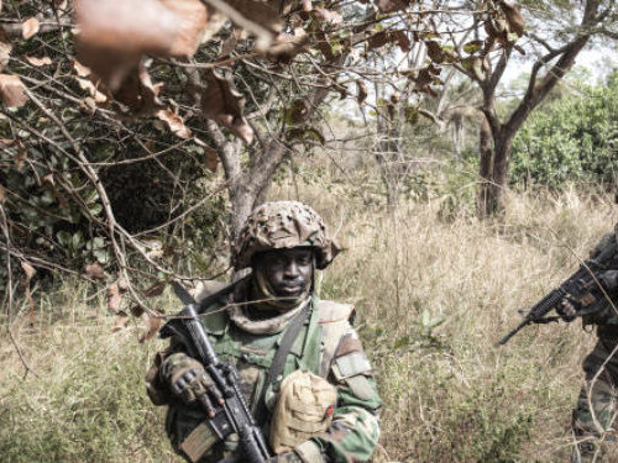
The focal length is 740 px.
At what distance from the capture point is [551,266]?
19.9 feet

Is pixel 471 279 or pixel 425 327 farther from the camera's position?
pixel 471 279

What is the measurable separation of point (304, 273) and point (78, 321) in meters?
2.98

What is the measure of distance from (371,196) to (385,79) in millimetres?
4580

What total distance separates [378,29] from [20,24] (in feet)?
3.94

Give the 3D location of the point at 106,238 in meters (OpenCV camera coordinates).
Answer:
(-1.38, 0.05, 5.12)

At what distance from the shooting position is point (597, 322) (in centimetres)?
363

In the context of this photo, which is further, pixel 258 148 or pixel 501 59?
pixel 501 59

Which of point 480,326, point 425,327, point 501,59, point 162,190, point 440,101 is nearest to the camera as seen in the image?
point 425,327

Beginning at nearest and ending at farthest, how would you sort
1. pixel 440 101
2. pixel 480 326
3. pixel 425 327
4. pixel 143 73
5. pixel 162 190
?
pixel 143 73, pixel 425 327, pixel 480 326, pixel 162 190, pixel 440 101

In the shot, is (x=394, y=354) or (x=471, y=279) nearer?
(x=394, y=354)

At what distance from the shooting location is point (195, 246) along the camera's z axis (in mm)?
5983

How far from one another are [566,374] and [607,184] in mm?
5626

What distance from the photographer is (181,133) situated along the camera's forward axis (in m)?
1.30

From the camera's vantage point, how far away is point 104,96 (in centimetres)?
133

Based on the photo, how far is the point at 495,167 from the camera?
28.0 feet

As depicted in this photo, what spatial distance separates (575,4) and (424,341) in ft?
13.2

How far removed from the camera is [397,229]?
523 cm

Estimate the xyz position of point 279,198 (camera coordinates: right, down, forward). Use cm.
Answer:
(-29, -34, 746)

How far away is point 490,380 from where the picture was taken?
382 cm

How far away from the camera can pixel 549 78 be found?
703 cm

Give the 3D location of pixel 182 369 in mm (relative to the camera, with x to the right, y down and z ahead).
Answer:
(-387, 425, 2279)

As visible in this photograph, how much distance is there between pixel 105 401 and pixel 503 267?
3.21 meters
